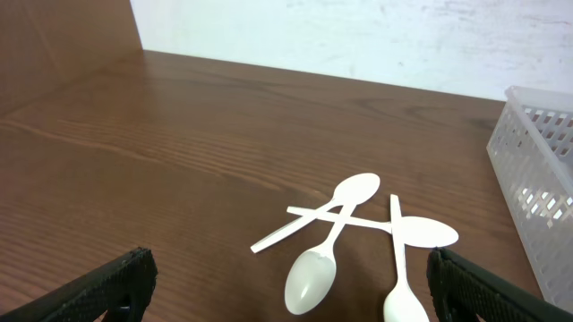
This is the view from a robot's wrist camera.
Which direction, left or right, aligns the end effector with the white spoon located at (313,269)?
right
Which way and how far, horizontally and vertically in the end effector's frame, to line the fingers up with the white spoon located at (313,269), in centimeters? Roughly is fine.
right: 2 centimeters and down: 12 centimeters
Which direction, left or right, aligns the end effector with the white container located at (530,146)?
right
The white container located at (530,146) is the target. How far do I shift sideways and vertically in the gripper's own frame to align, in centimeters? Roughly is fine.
right: 25 centimeters and down: 4 centimeters
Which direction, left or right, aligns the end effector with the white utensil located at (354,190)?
right
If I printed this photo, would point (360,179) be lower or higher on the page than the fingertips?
higher
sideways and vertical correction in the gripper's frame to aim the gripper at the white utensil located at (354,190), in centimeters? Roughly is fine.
right: 7 centimeters and down: 10 centimeters
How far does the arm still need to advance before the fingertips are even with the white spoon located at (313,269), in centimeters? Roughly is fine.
11 centimeters
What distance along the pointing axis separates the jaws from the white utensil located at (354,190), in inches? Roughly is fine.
8 inches
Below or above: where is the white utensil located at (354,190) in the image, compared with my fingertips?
above
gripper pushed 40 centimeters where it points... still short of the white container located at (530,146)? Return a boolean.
false
